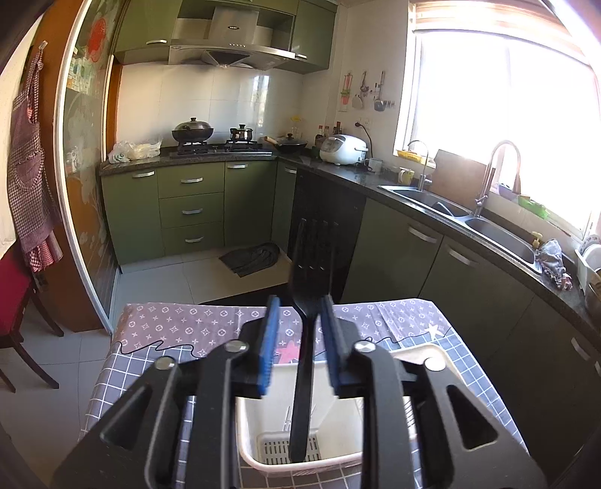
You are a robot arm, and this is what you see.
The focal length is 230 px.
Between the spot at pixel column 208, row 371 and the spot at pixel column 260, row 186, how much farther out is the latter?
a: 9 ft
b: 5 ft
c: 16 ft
b
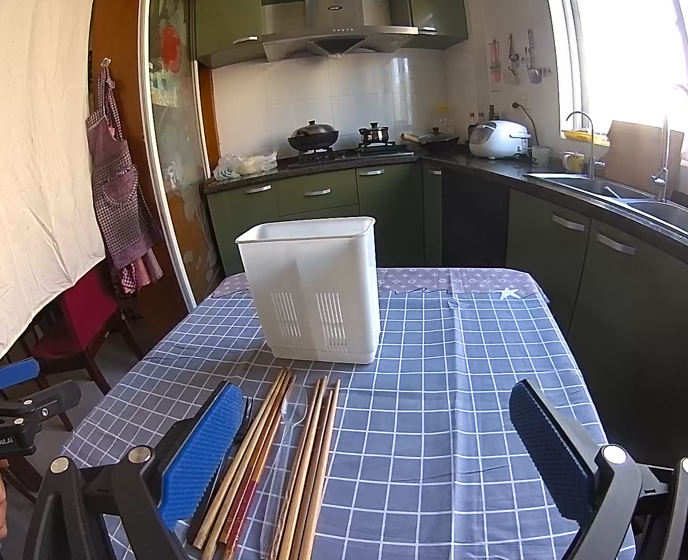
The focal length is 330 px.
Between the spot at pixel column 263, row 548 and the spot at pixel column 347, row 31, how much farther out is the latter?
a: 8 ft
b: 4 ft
b
